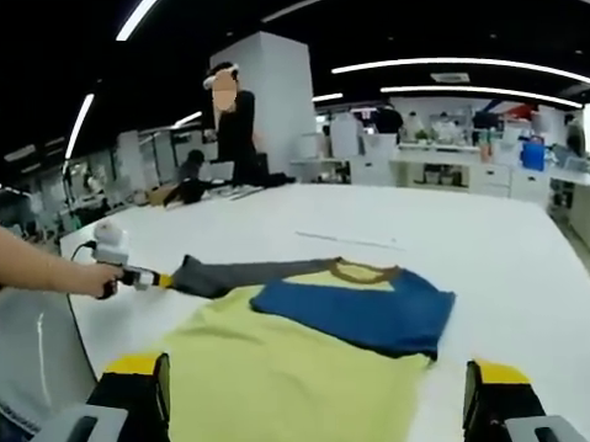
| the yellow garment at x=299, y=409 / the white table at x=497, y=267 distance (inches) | 15.8 |
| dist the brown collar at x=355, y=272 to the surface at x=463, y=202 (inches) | 22.6 |
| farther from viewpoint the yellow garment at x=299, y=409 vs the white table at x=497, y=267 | white table |
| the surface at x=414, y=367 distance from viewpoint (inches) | 9.1 |
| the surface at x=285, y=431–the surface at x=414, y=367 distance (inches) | 6.0 |
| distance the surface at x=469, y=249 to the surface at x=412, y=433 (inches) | 15.9 |
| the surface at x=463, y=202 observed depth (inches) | 29.7 |
